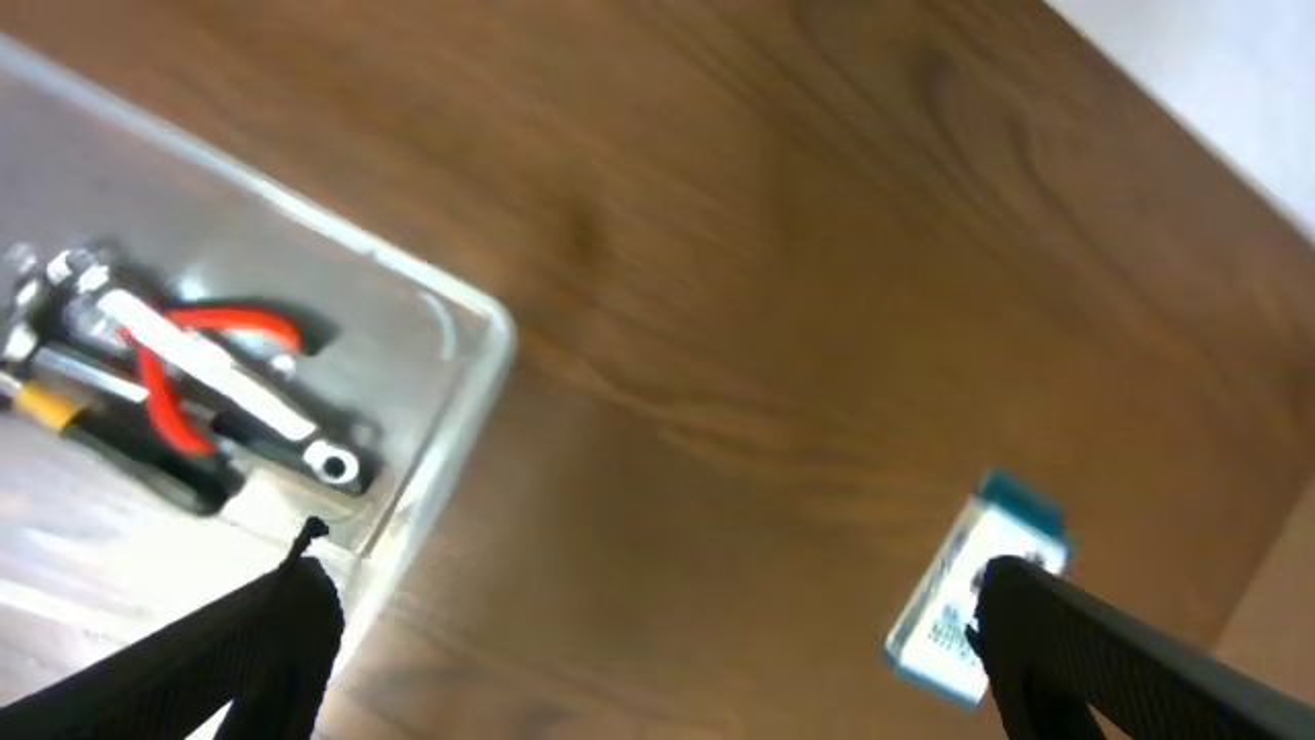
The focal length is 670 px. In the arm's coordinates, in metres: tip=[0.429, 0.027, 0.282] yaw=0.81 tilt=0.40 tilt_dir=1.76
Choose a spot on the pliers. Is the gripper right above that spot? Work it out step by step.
Pliers: at (157, 395)
Where the gripper would land: (530, 375)
Error right in the image: about -0.182 m
Error up in the image: about -0.005 m
Image right, in the arm's axes = (cos(yaw), sin(yaw)) = (cos(0.81), sin(0.81)) = (0.689, 0.724)
Image up, in the arm's axes = (-sin(yaw), cos(yaw)) = (-0.724, 0.689)
Move = error right * image right + error up * image up = -0.182 * (0.689, 0.724) + (-0.005) * (-0.724, 0.689) = (-0.122, -0.135) m
Target = tip + move = (0.429, 0.027) + (-0.122, -0.135) = (0.307, -0.108) m
Length of the move = sqrt((-0.122)^2 + (-0.135)^2) = 0.182 m
Lined up (within 0.02 m)? 0.182 >= 0.02, so no
